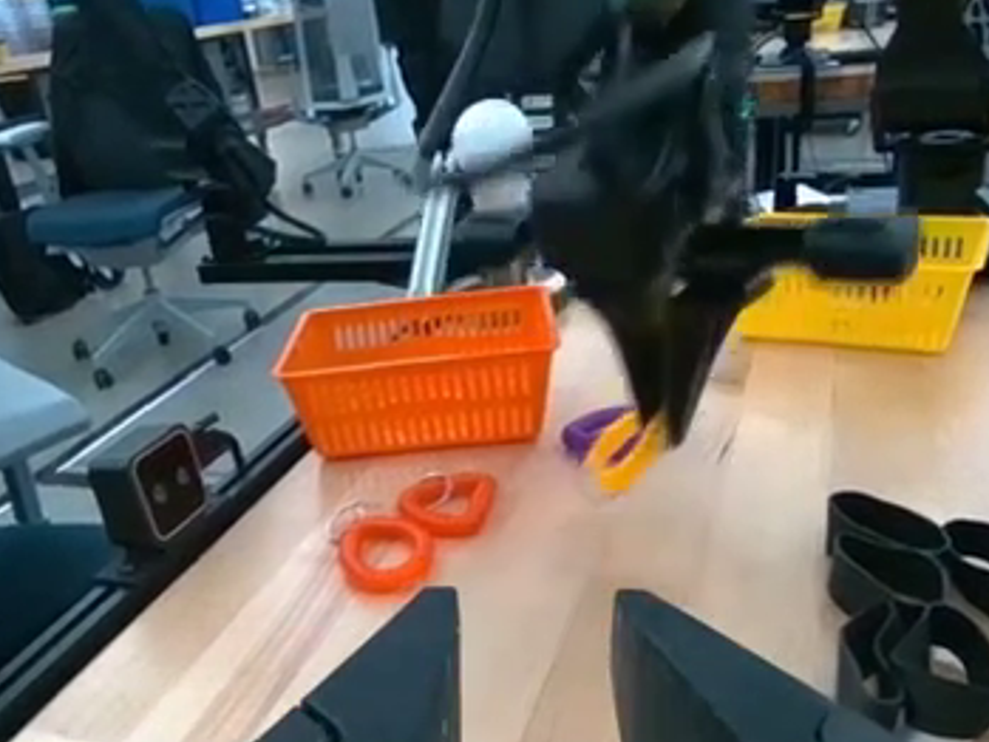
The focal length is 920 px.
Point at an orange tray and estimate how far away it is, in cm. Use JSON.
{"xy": [412, 375], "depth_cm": 47.6}
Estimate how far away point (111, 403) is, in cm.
292.1
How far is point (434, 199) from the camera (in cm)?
73.9
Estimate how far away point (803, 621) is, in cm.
34.8
